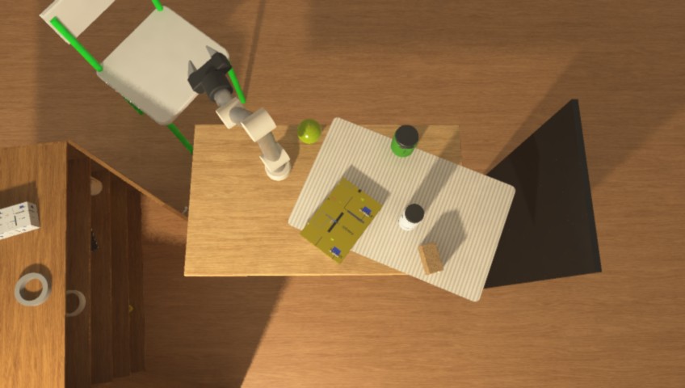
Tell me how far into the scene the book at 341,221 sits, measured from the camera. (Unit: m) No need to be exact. 1.5 m from the camera.
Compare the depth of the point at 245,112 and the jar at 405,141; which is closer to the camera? The nearer one is the point at 245,112.
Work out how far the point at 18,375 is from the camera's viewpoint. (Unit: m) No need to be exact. Roughly 1.5 m.
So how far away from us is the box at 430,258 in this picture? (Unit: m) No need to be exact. About 1.4 m from the camera.
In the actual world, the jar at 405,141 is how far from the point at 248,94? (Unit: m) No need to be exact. It's about 1.3 m.
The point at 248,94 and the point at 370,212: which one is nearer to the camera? The point at 370,212 is the nearer one.
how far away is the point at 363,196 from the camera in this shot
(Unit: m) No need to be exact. The depth is 1.5 m.
